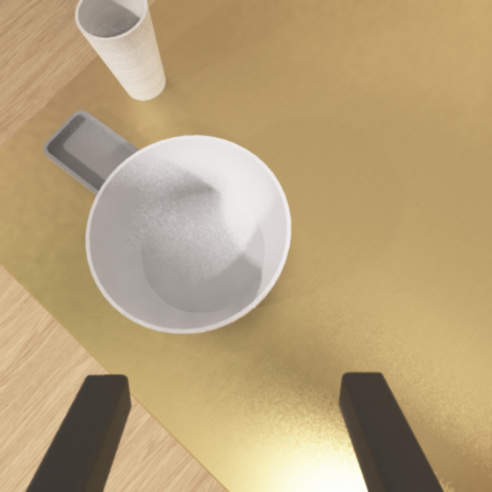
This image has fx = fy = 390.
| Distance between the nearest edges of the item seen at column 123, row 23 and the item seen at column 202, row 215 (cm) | 10 |
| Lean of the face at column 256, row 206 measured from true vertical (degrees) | 24 |
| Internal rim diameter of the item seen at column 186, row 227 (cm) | 17 |
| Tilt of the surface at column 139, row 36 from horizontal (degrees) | 84 |
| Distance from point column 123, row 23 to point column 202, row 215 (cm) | 22 |
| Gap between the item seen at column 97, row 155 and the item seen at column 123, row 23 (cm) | 5 |
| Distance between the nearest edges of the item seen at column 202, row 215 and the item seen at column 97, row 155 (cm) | 4 |
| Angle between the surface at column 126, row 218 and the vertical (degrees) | 18 |
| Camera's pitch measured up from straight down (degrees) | 16 |
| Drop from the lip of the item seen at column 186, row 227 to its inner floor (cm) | 8 |
